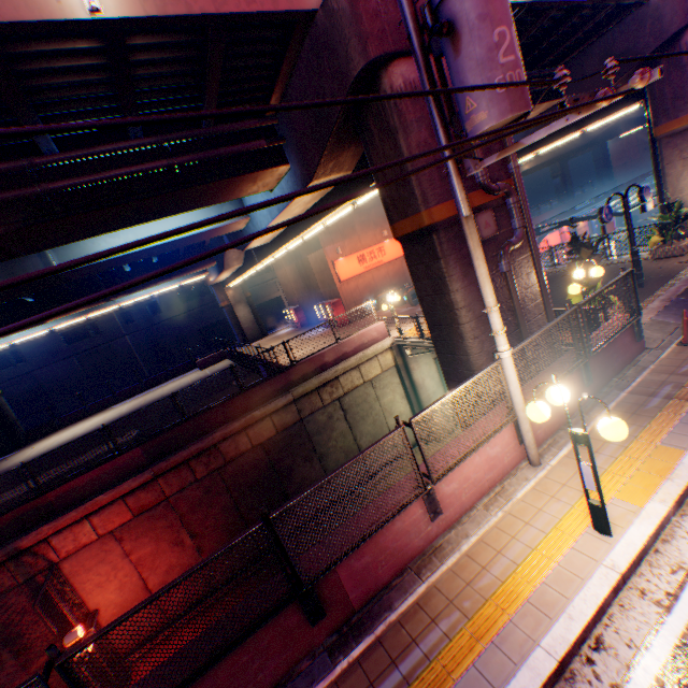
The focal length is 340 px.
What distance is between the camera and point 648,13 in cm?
1241

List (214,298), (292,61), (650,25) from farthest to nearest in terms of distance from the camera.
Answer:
1. (214,298)
2. (650,25)
3. (292,61)

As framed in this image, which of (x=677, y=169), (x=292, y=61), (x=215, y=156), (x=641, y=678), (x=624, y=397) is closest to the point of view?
(x=641, y=678)

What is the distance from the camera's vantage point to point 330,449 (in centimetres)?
1656

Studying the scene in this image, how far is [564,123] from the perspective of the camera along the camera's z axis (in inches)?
150

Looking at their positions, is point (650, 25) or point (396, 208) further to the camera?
point (650, 25)

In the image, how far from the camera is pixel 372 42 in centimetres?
635

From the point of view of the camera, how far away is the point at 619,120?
38.5 m

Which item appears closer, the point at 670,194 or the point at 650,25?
the point at 650,25

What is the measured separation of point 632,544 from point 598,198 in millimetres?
45877

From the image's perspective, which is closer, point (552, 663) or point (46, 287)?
point (552, 663)

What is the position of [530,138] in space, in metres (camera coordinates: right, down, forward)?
(2.25, -2.48, 4.15)

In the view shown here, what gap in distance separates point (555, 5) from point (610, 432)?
13.0 m

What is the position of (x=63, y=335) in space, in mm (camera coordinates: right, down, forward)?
(-31214, -899, 38344)

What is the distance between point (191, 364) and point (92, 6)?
31.9 metres

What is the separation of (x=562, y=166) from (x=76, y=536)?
75438mm

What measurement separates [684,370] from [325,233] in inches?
834

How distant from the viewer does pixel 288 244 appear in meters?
16.7

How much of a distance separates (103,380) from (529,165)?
61.7 metres

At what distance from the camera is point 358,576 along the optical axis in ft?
16.5

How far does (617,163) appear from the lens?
48312 mm

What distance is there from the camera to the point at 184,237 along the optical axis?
13.8m

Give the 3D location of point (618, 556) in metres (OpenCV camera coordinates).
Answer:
(3.57, 2.76, 4.47)
